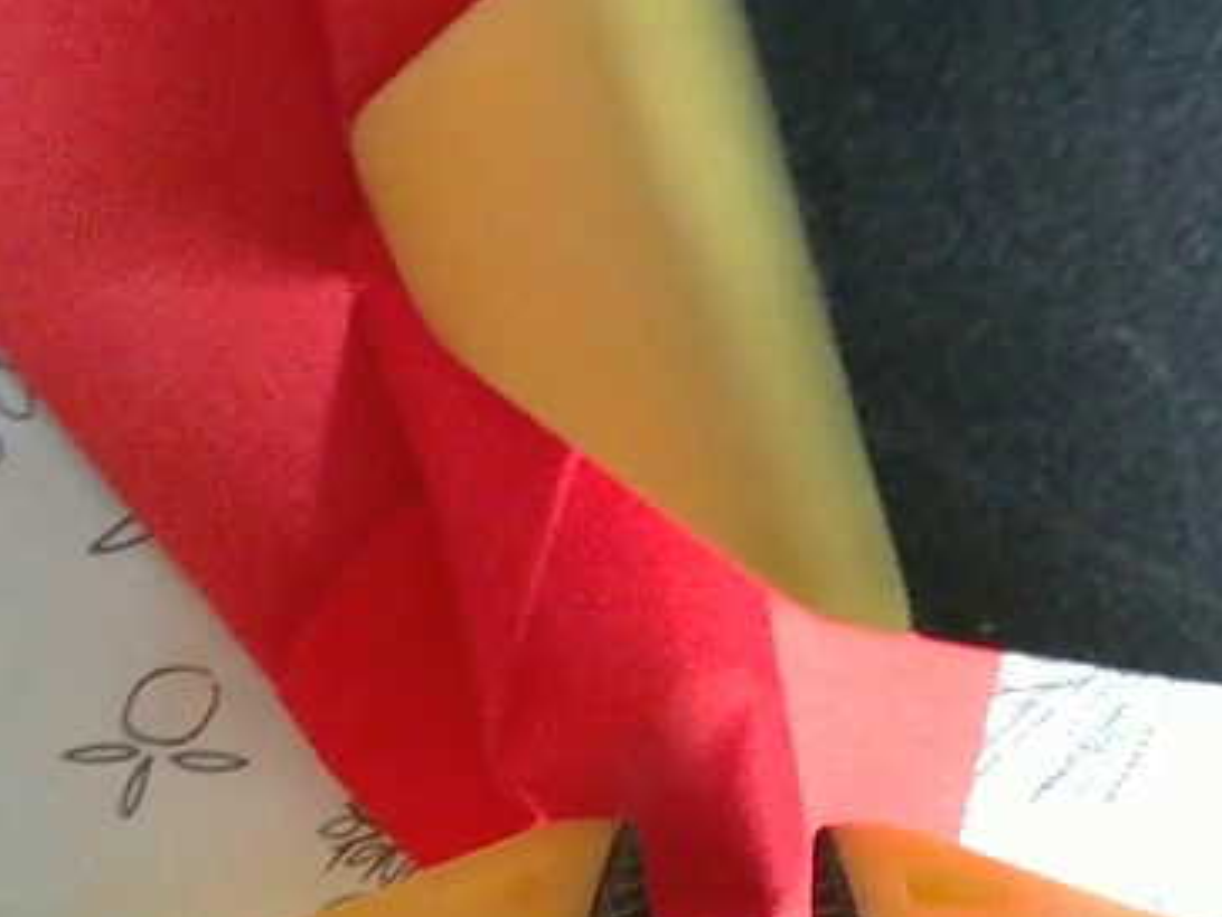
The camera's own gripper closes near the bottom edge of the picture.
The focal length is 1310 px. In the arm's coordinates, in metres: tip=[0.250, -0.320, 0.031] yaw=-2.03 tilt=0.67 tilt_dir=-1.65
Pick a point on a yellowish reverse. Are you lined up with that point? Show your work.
Yellowish reverse: at (592, 267)
Going straight down, the gripper lands at: (663, 831)
Error right in the picture ~ -0.019 m
Error up in the picture ~ 0.047 m
Picture right, in the arm's axes = (cos(yaw), sin(yaw)) = (cos(-2.03), sin(-2.03)) = (-0.443, -0.896)
Picture up, in the arm's axes = (-sin(yaw), cos(yaw)) = (0.896, -0.443)
Move = error right * picture right + error up * picture up = -0.019 * (-0.443, -0.896) + 0.047 * (0.896, -0.443) = (0.051, -0.004) m
Target = tip + move = (0.250, -0.320) + (0.051, -0.004) = (0.301, -0.324) m
Length of the move = sqrt(0.051**2 + (-0.004)**2) = 0.051 m
Lined up (within 0.02 m)? 0.051 >= 0.02, so no
